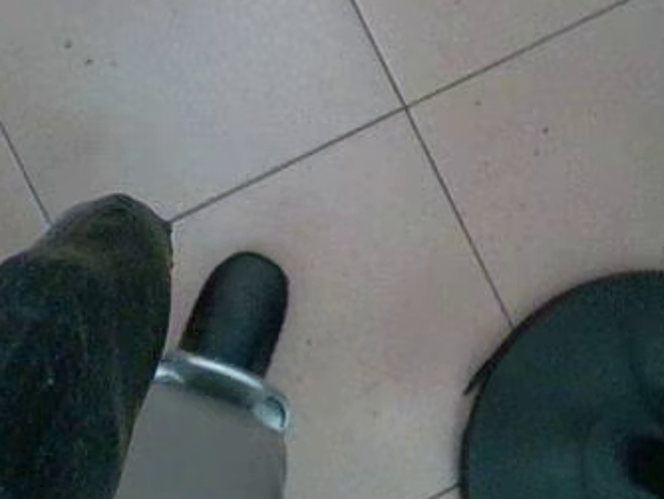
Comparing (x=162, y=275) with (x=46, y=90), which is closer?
(x=162, y=275)

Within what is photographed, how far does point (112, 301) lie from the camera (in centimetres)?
7.9

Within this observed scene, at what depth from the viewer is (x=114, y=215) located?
0.088 m

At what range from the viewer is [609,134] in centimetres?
65.7

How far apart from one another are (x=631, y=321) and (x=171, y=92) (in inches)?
16.40

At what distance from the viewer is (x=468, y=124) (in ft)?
2.126

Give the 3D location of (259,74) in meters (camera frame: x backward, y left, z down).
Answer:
(-0.633, 0.060, -0.143)

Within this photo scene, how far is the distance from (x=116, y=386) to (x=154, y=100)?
22.73 inches

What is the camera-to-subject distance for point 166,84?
629 millimetres

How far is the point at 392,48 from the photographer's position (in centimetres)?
63.9

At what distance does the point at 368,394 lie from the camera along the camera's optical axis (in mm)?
658

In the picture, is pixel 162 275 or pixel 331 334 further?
pixel 331 334

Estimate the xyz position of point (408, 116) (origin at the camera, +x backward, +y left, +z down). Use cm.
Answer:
(-64.5, -6.2, -11.1)

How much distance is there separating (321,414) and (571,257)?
0.245 meters

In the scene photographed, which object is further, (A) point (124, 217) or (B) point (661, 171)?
(B) point (661, 171)

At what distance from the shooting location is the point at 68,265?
7.4 centimetres

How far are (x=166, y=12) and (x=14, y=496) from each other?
60.9cm

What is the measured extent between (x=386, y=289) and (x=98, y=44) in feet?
1.000

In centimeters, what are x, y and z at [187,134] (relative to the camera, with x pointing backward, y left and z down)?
(-63.4, 11.7, -9.4)

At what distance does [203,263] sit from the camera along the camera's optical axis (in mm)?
643

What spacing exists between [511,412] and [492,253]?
5.10 inches
